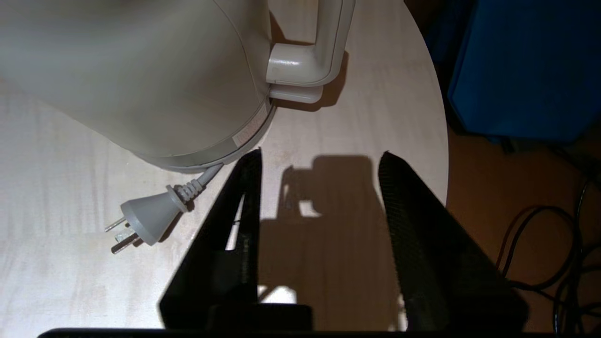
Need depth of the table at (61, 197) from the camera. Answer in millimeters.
around 239 millimeters

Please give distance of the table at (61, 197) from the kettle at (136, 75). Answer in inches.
around 7.4 inches

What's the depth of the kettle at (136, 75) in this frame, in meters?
around 0.115 meters

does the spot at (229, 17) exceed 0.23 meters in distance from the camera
no

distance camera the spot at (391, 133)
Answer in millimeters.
around 240 millimeters

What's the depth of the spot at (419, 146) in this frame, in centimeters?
around 23.6 centimeters

